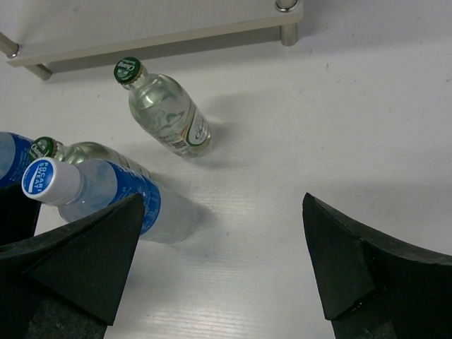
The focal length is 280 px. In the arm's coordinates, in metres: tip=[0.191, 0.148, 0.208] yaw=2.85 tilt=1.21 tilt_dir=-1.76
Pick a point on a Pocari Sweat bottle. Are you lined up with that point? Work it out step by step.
Pocari Sweat bottle: at (83, 187)
Going straight down, the gripper lands at: (274, 234)
Gap right in the image ≈ -0.111 m
Gap up in the image ≈ 0.020 m
Image right, in the arm's axes = (cos(yaw), sin(yaw)) = (cos(2.85), sin(2.85)) = (-0.958, 0.287)
Image up, in the arm's axes = (-sin(yaw), cos(yaw)) = (-0.287, -0.958)
Move = gap right · image right + gap up · image up = -0.111 · (-0.958, 0.287) + 0.020 · (-0.287, -0.958) = (0.101, -0.051) m
Target = tip + move = (0.191, 0.148) + (0.101, -0.051) = (0.292, 0.097) m
Distance to move = √(0.101² + (-0.051)²) = 0.113 m
Lined up (within 0.02 m)? 0.113 ≥ 0.02, so no
